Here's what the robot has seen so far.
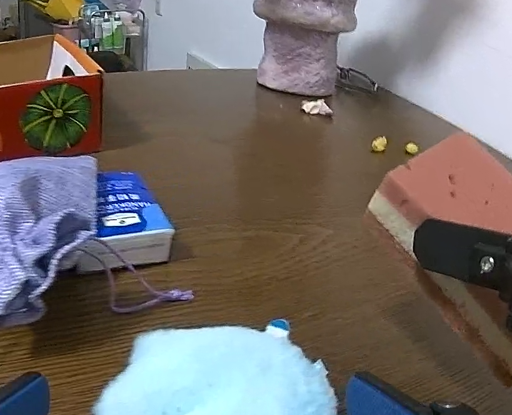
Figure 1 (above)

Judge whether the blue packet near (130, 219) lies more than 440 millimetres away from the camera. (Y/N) N
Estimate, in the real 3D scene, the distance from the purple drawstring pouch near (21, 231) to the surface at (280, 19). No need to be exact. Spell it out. four hundred sixty millimetres
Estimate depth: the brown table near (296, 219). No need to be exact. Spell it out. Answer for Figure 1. three hundred eighteen millimetres
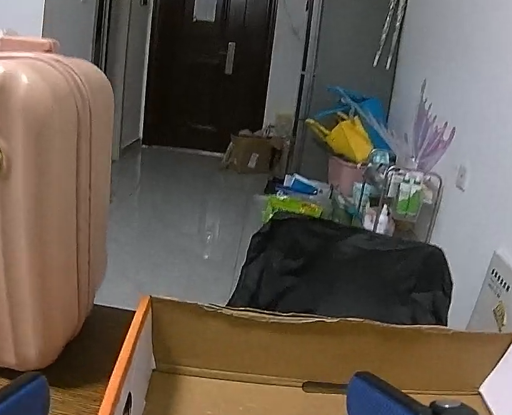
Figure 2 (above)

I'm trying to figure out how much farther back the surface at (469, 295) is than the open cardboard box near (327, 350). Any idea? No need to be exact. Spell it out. one thousand sixty-one millimetres
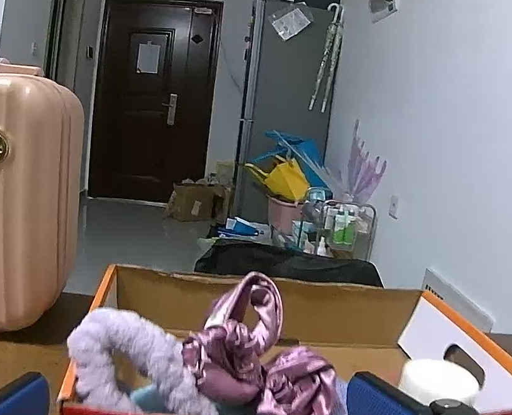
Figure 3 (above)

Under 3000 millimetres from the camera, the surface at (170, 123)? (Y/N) N
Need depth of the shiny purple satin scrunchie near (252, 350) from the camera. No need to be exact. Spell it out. two hundred fifty-two millimetres
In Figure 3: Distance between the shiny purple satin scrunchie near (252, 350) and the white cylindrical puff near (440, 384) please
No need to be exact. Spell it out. one hundred thirty-nine millimetres
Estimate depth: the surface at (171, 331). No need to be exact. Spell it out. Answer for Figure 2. three hundred thirty-eight millimetres
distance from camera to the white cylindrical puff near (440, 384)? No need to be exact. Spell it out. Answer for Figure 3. two hundred eighty-five millimetres
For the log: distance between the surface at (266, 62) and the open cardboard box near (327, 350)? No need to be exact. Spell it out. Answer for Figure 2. four thousand two hundred sixty-five millimetres
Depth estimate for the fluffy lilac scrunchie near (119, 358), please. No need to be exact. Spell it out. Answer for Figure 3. two hundred thirty millimetres
